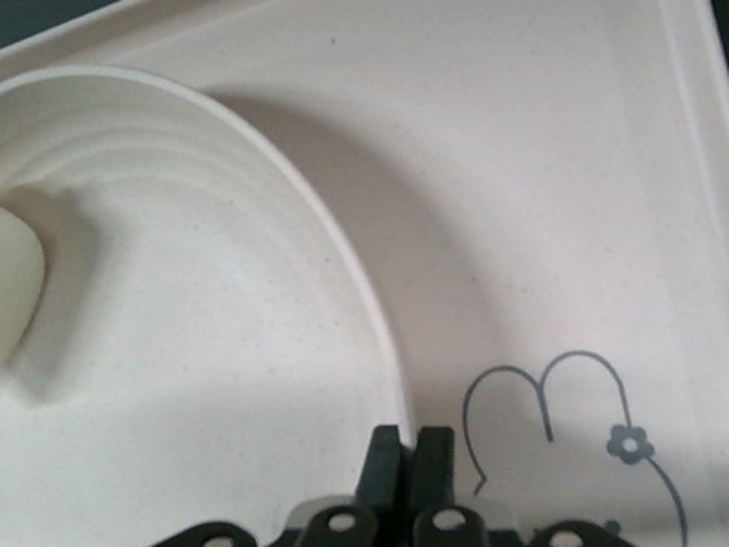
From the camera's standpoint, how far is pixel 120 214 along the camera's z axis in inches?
8.71

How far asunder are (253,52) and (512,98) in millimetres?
78

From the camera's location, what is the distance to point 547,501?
0.174m

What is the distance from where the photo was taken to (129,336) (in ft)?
0.734

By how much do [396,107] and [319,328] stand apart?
2.49 inches

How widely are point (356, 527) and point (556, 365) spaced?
0.236 ft

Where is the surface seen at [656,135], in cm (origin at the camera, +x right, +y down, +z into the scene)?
(6.9, -3.2, 16.0)

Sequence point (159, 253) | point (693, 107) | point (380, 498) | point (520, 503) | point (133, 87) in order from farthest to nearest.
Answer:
point (159, 253)
point (133, 87)
point (520, 503)
point (693, 107)
point (380, 498)

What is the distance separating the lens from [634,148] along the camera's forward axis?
16.2cm

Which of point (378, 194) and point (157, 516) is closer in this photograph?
point (378, 194)

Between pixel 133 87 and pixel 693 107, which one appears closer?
pixel 693 107

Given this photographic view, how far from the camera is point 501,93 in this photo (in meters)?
0.176

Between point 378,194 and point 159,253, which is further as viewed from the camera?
point 159,253

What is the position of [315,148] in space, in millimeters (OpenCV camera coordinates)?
(-13, -35, 198)

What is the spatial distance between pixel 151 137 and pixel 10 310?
0.065m

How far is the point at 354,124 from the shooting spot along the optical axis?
7.60 inches

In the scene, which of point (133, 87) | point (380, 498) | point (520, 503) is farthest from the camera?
point (133, 87)

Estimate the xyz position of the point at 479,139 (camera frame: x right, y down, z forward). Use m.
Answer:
(0.030, -0.034, 0.179)

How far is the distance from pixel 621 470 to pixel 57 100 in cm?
18.0

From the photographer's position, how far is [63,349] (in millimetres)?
233

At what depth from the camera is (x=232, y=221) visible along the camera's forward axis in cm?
20.7

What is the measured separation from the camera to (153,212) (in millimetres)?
217

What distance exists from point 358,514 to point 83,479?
13.6 cm
